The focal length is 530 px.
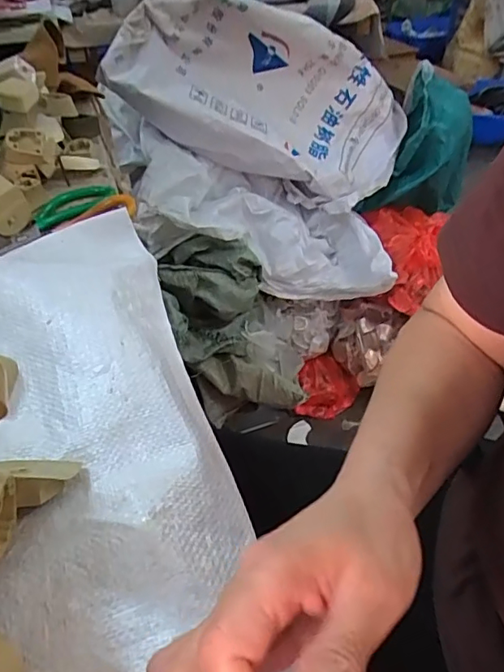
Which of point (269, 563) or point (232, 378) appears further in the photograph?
point (232, 378)

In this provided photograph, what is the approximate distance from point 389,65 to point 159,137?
47.87 inches

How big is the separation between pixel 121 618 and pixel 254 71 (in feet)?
4.03

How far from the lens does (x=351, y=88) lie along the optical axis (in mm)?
1301

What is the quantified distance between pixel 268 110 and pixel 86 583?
3.786 ft

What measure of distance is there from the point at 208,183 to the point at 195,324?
0.33m

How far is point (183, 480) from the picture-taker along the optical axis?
31.8 cm

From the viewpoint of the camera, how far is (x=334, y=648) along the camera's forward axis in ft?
0.57

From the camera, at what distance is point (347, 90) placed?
130.0cm

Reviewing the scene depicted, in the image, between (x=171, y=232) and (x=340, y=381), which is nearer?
(x=171, y=232)

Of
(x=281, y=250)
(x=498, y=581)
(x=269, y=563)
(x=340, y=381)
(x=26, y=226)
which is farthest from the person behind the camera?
(x=340, y=381)

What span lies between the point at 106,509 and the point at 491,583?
0.775 feet

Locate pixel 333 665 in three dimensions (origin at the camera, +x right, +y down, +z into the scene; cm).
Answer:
(2.5, 10.3, 16.9)

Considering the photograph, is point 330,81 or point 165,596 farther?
point 330,81

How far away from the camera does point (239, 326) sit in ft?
3.55

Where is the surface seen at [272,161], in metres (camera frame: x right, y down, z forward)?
(0.045, -0.386, 1.165)

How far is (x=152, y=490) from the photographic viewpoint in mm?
307

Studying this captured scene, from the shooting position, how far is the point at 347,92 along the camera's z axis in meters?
1.30

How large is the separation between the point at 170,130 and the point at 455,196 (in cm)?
77.9

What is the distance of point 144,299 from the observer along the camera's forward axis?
463mm

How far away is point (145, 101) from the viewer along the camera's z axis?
3.424ft

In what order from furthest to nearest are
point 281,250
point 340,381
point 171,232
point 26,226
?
point 340,381, point 281,250, point 171,232, point 26,226

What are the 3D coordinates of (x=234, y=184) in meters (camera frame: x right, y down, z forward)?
(-0.039, -0.348, 1.218)
